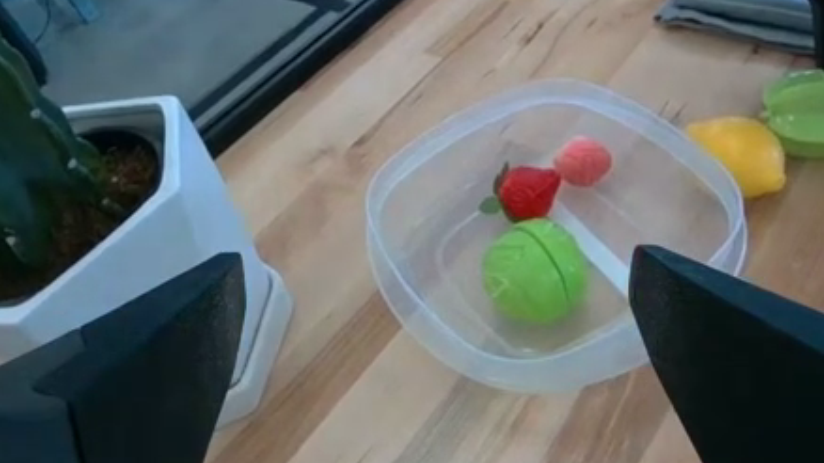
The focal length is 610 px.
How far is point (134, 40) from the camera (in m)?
2.805
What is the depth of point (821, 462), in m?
0.066
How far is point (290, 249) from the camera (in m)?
0.404
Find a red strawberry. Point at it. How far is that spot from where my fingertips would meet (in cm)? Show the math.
Where the fingertips would meet: pixel (434, 276), depth: about 11.0 cm
Red strawberry: pixel (527, 192), depth: about 34.4 cm
Forward = object depth - fingertip depth = 34.4 - 11.0 = 23.4 cm
Right of the fingertips: about 7.4 cm
Down from the fingertips: about -0.6 cm
Total distance = sqrt(forward^2 + right^2 + down^2) = sqrt(23.4^2 + 7.4^2 + (-0.6)^2) = 24.5 cm
